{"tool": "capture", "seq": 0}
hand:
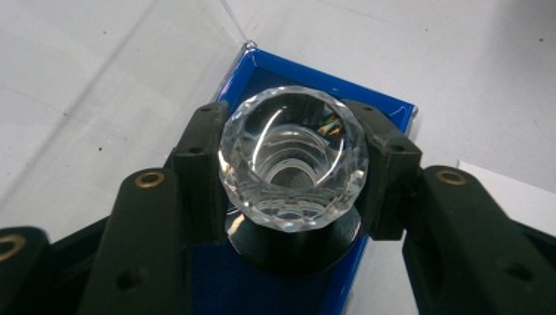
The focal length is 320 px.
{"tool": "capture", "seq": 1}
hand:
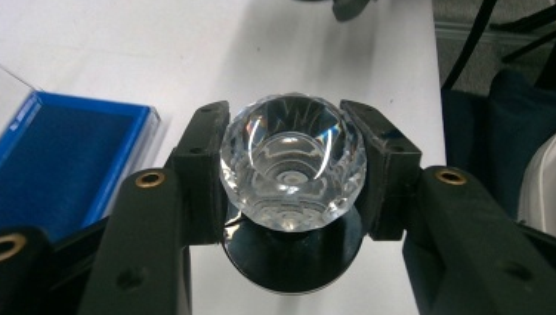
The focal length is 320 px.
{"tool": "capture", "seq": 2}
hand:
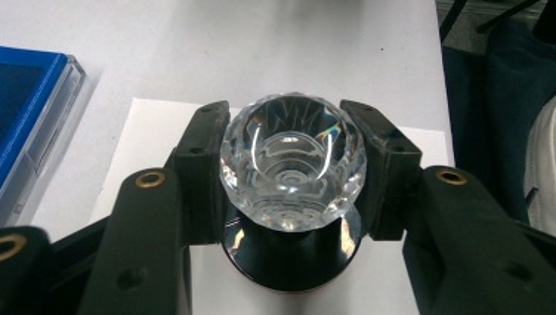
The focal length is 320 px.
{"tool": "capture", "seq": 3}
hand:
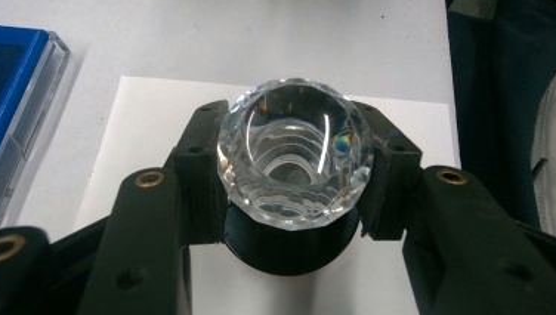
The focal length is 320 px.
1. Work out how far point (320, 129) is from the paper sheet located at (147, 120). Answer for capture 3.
Approx. 8.1 centimeters
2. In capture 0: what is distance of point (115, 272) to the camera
Approx. 5.3 centimeters
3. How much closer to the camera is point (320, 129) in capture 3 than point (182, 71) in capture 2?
6.2 centimeters
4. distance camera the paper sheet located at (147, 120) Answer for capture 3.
Approx. 13.9 centimeters
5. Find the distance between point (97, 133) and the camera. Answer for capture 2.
Approx. 14.5 centimeters
